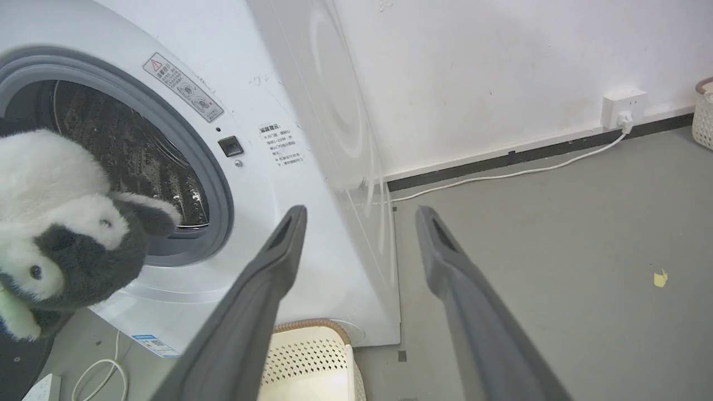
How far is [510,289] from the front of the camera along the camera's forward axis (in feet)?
1.856

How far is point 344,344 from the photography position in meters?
0.426

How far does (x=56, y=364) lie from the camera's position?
0.789 meters

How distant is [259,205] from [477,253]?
1.760 ft

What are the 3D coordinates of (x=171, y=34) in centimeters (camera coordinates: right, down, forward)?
(-15.8, -14.0, 23.1)

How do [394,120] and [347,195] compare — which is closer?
[347,195]

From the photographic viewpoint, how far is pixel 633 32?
63.6cm

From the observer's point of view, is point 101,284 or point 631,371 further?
point 631,371

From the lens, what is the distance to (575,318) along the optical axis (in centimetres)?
48.4

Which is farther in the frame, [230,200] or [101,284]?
[230,200]

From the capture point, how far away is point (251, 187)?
34.5 centimetres

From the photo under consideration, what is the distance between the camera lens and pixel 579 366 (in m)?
0.427

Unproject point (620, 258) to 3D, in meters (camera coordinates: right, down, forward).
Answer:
(0.553, 0.131, 0.538)

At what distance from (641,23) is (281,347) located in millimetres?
1111

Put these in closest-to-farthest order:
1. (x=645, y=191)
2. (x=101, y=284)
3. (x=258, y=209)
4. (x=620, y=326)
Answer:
1. (x=101, y=284)
2. (x=258, y=209)
3. (x=620, y=326)
4. (x=645, y=191)

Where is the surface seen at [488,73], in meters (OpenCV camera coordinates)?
(0.358, -0.325, 0.714)

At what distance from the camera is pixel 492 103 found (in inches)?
29.72

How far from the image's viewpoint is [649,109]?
2.394 ft

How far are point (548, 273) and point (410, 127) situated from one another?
505 millimetres

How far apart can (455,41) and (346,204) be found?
0.574m

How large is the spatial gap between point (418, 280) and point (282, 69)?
55.5 centimetres

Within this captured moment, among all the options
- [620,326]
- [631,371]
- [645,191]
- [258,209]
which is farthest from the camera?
[645,191]

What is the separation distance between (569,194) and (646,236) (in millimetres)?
187
